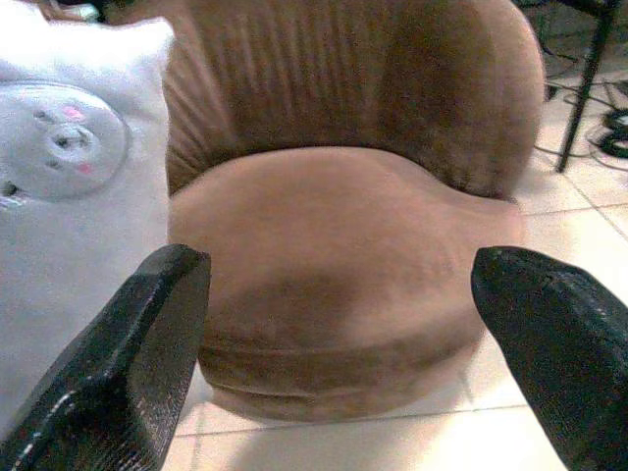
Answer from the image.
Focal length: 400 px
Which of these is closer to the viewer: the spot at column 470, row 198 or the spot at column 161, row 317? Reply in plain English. For the spot at column 470, row 198 versus the spot at column 161, row 317, closer to the camera is the spot at column 161, row 317.
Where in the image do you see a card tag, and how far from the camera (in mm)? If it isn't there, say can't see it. can't see it
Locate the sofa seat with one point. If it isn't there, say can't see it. column 334, row 256
